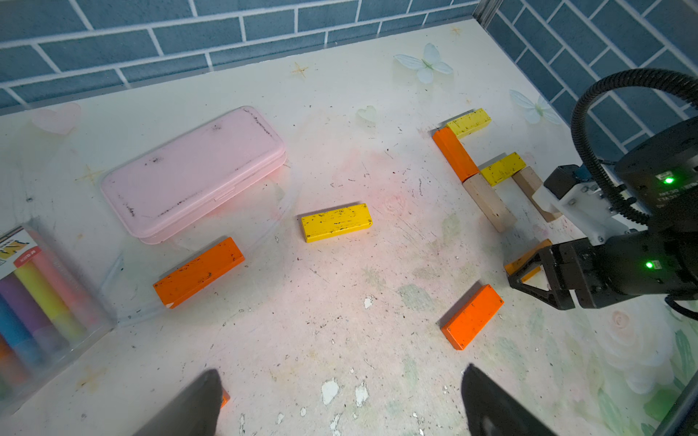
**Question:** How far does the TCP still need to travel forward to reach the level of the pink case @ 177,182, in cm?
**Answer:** About 21.0 cm along the axis.

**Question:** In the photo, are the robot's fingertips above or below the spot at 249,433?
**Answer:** In the photo, the robot's fingertips are above the spot at 249,433.

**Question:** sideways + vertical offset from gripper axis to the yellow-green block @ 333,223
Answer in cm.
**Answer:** Shift 1.1 cm left and 4.4 cm down.

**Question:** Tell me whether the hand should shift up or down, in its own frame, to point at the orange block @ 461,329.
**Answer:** Shift down.

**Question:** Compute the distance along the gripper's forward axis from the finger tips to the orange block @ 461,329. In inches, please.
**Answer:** Around 5.9 in to go.

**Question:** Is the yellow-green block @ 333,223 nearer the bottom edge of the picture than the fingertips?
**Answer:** No.

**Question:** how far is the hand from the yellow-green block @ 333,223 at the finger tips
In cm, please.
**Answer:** That's about 22.5 cm.

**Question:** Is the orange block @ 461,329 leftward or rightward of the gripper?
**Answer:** Confirmed: right.

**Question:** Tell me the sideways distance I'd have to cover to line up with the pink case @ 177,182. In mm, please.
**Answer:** Should be 186 mm left.

